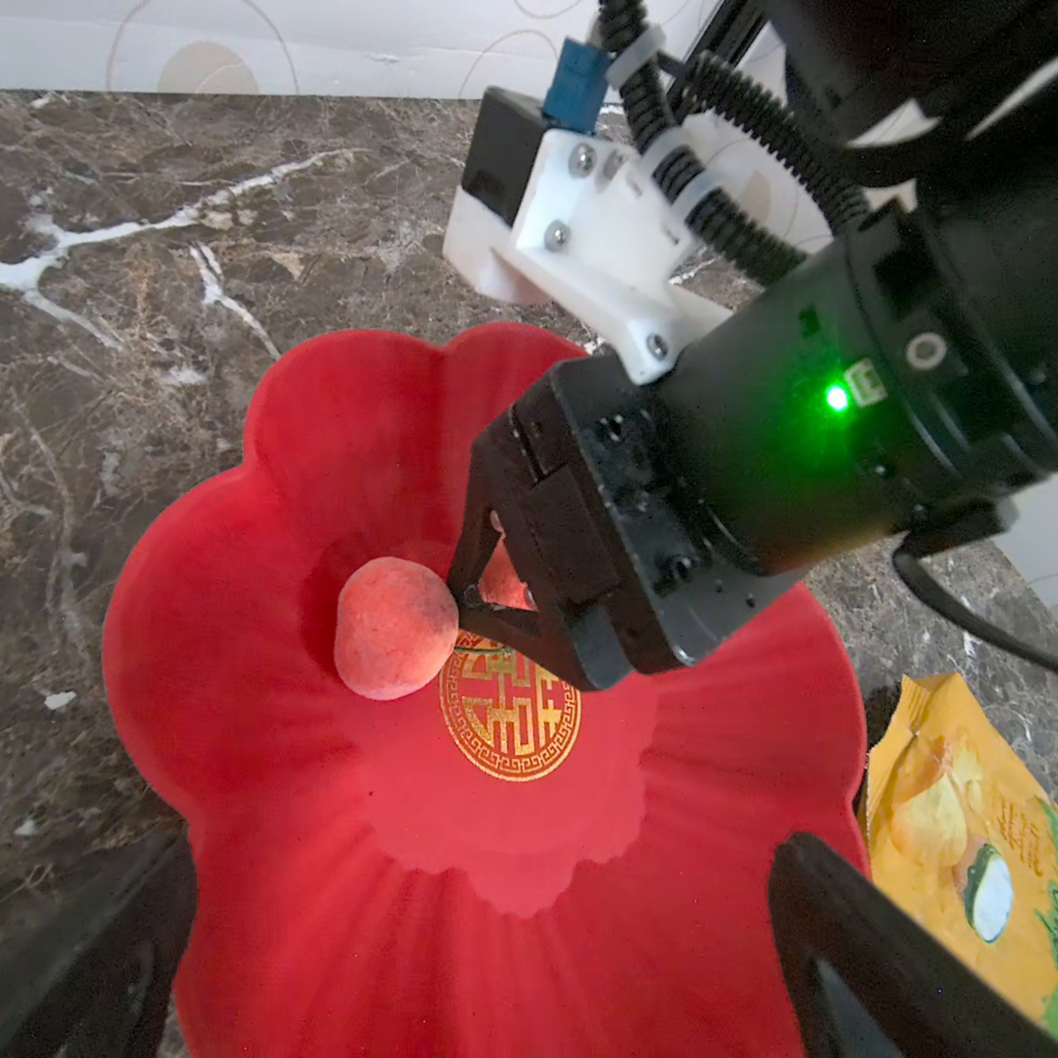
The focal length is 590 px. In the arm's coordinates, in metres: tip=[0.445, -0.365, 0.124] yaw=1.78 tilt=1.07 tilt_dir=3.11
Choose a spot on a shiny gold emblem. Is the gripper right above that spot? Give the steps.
Shiny gold emblem: at (509, 707)
Where the gripper would land: (352, 886)
Error right in the picture ≈ 0.056 m
Error up in the picture ≈ 0.056 m
Picture right, in the arm's axes = (cos(yaw), sin(yaw)) = (cos(1.78), sin(1.78)) = (-0.208, 0.978)
Picture up, in the arm's axes = (-sin(yaw), cos(yaw)) = (-0.978, -0.208)
Move = error right × picture right + error up × picture up = 0.056 × (-0.208, 0.978) + 0.056 × (-0.978, -0.208) = (-0.066, 0.043) m
New position = tip + move = (0.445, -0.365) + (-0.066, 0.043) = (0.379, -0.322) m
Distance to move = √((-0.066)² + 0.043²) = 0.079 m
Lined up (within 0.02 m)? 0.079 ≥ 0.02, so no
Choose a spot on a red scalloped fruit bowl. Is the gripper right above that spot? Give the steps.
Red scalloped fruit bowl: at (485, 857)
Where the gripper would land: (352, 886)
Error right in the picture ≈ 0.047 m
Error up in the picture ≈ 0.008 m
Picture right, in the arm's axes = (cos(yaw), sin(yaw)) = (cos(1.78), sin(1.78)) = (-0.208, 0.978)
Picture up, in the arm's axes = (-sin(yaw), cos(yaw)) = (-0.978, -0.208)
Move = error right × picture right + error up × picture up = 0.047 × (-0.208, 0.978) + 0.008 × (-0.978, -0.208) = (-0.018, 0.044) m
New position = tip + move = (0.445, -0.365) + (-0.018, 0.044) = (0.427, -0.321) m
Distance to move = √((-0.018)² + 0.044²) = 0.048 m
Lined up (within 0.02 m)? 0.048 ≥ 0.02, so no
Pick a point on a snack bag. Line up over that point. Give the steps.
Snack bag: at (985, 865)
Where the gripper would land: (352, 886)
Error right in the picture ≈ 0.278 m
Error up in the picture ≈ 0.010 m
Picture right, in the arm's axes = (cos(yaw), sin(yaw)) = (cos(1.78), sin(1.78)) = (-0.208, 0.978)
Picture up, in the arm's axes = (-sin(yaw), cos(yaw)) = (-0.978, -0.208)
Move = error right × picture right + error up × picture up = 0.278 × (-0.208, 0.978) + 0.010 × (-0.978, -0.208) = (-0.068, 0.270) m
New position = tip + move = (0.445, -0.365) + (-0.068, 0.270) = (0.377, -0.095) m
Distance to move = √((-0.068)² + 0.270²) = 0.278 m
Lined up to begin with (within 0.02 m)? 0.278 ≥ 0.02, so no
